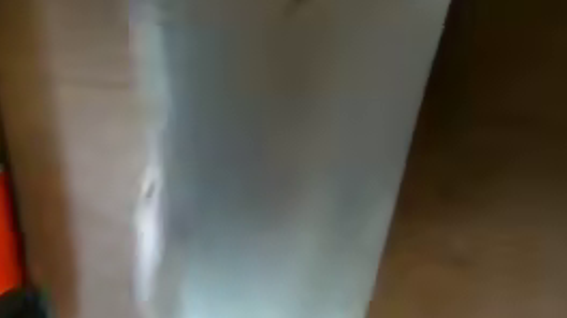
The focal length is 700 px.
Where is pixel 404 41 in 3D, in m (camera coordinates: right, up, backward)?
(0.017, 0.017, -0.097)

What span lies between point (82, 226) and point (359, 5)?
0.13m

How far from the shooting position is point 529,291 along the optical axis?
0.11 meters

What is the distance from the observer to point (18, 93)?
0.20m

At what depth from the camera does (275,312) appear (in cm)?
11.7

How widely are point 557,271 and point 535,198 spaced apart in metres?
0.01

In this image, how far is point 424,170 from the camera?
0.12 m

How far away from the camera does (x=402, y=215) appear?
0.12 m

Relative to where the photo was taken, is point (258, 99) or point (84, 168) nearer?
point (258, 99)

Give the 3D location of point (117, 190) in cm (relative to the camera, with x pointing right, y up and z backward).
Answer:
(-4.2, -0.7, -18.3)

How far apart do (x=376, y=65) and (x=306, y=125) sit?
0.01 metres

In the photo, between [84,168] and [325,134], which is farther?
[84,168]

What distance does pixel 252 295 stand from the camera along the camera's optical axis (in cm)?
11.5

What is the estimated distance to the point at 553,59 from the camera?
96 mm

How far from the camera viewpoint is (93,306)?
0.21 metres

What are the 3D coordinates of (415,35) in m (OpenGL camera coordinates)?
(0.019, 0.018, -0.097)

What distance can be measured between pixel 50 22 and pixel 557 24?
128mm

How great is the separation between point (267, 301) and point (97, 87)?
0.08 metres

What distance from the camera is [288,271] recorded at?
0.11 m

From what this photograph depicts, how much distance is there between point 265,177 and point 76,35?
0.09 meters
